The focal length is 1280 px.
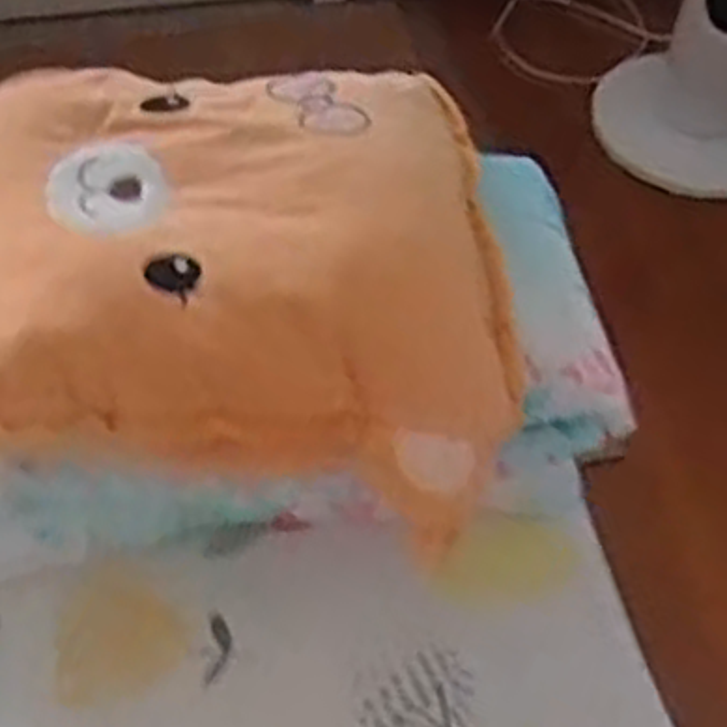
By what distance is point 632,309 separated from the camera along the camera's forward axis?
1580 millimetres

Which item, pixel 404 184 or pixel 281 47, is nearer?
pixel 404 184

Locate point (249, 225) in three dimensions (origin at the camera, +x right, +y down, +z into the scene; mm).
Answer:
(-67, -81, 748)

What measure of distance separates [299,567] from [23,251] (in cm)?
28.6

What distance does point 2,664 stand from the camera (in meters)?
0.781

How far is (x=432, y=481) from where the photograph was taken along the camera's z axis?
738 mm

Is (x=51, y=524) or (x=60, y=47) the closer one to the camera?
(x=51, y=524)

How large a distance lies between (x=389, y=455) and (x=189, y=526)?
14.8cm

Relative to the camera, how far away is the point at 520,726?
81.4cm

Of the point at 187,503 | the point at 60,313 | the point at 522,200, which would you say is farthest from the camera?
the point at 522,200

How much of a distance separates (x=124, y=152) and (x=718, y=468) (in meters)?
0.947

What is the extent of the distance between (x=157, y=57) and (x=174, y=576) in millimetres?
1031

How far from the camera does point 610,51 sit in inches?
76.59

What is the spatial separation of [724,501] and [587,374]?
753 millimetres

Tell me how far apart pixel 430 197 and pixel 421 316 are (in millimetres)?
98

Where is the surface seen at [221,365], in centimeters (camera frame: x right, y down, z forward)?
(-7.9, 0.1, 70.5)

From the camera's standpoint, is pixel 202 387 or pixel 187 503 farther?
pixel 187 503

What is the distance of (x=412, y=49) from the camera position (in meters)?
1.803

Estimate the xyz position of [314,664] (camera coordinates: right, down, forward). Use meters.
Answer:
(-0.032, 0.195, 0.825)

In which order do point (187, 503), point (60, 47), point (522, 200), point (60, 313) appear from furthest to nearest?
point (60, 47) > point (522, 200) > point (187, 503) > point (60, 313)

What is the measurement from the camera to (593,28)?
1926 mm

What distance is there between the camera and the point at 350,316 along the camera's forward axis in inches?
28.55

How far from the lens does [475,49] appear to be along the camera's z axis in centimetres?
180.9
